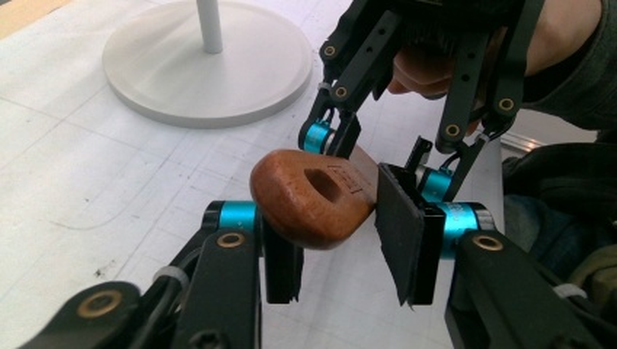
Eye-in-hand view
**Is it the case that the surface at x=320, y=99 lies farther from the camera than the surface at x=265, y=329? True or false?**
False.

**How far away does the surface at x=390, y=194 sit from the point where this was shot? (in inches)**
Roughly 3.3 inches.

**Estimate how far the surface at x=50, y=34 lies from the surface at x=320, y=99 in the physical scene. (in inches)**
It's about 13.7 inches.

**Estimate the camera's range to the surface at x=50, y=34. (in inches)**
13.0 inches, roughly.

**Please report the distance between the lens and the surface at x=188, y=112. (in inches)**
10.7 inches.

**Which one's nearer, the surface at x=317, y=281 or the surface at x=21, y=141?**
The surface at x=317, y=281, I think.

